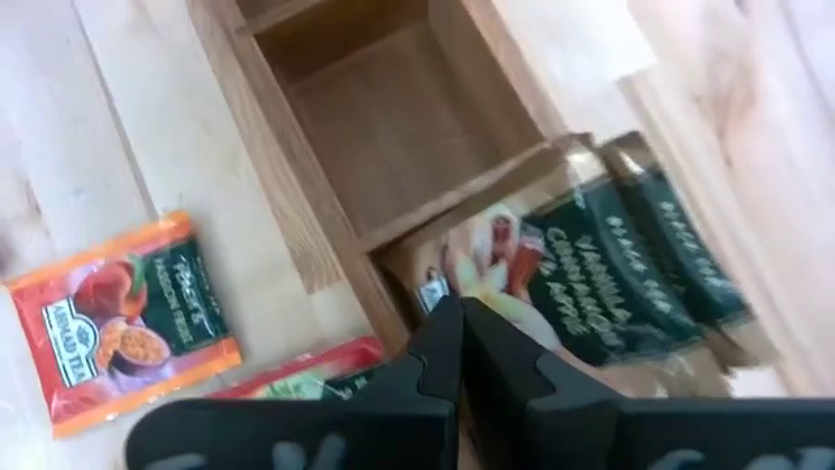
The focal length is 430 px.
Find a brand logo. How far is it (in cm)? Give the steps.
Position in the image: (71, 328)
Edges: (62, 301), (87, 379)
Apparent size = √((87 - 62)² + (379 - 301)²) = 82 px
True size ≈ 3.2 cm
Depth = focal length · true size / apparent size = 430 · 3.2 / 82 = 16.8 cm
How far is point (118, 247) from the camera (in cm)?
16.8
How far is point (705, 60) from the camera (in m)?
0.181
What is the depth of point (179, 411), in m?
0.035
